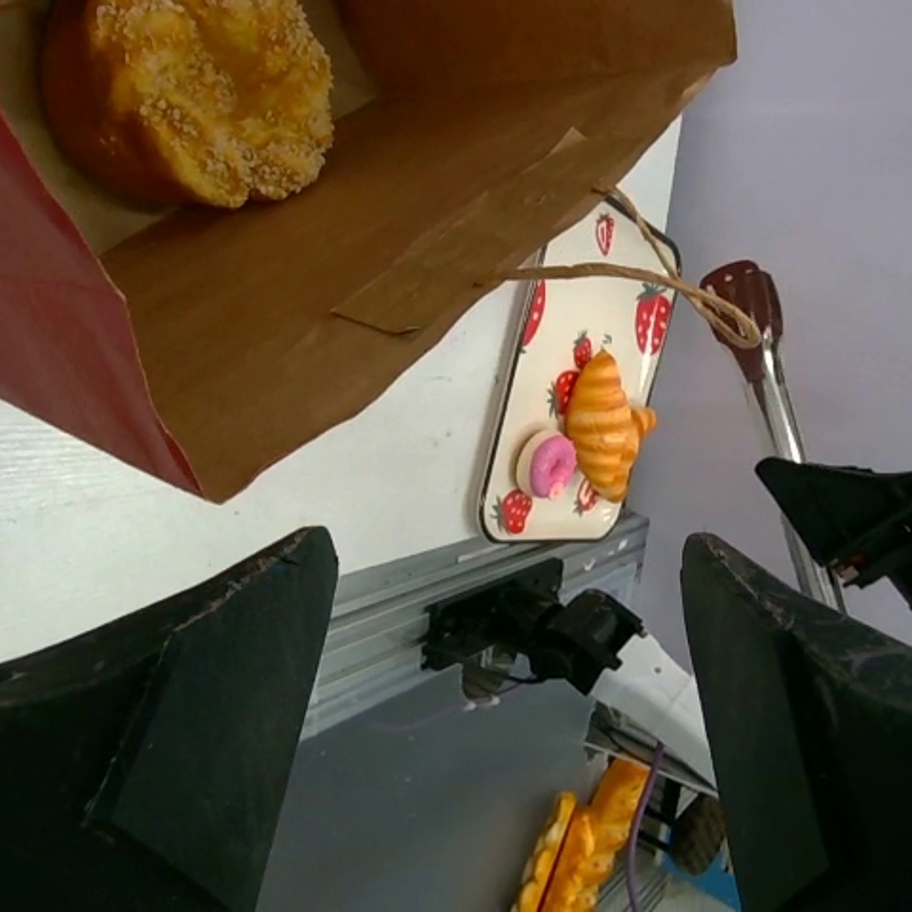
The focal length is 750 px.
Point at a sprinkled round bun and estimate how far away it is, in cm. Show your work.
Position in the image: (179, 99)
Endpoints: (44, 103), (327, 103)
Size in the image = 327 - 44 = 283 px
Real size: about 13.1 cm
Depth = focal length * real size / size in the image = 750 * 13.1 / 283 = 34.7 cm
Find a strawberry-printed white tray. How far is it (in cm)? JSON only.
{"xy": [576, 318], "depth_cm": 75.4}
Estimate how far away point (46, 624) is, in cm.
42.3
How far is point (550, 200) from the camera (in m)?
0.29
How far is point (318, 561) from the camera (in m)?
0.14
